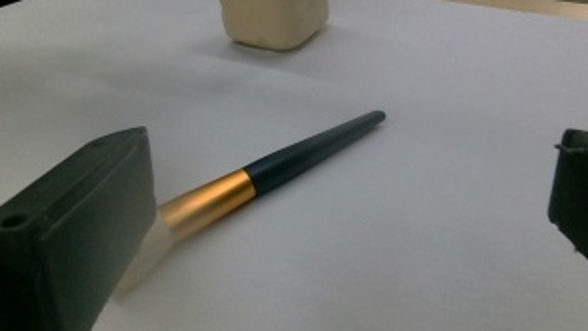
<question>The gold ferrule would linger in the frame longest under a pan in which direction, left or right?</question>
<answer>left</answer>
<question>Would turning the camera left swing it toward or away from the gold ferrule?</question>
<answer>toward</answer>
